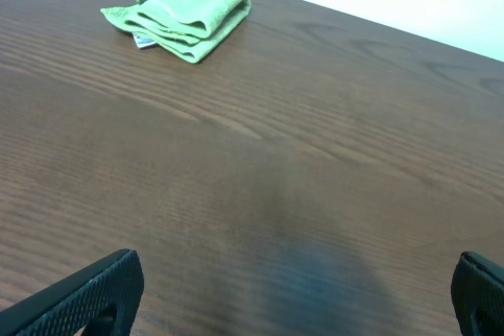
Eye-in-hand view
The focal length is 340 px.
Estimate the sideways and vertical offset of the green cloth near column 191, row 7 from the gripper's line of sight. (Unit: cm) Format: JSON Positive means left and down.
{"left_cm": 11.9, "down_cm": -4.8}
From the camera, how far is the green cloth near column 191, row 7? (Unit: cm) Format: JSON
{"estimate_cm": 38.8}
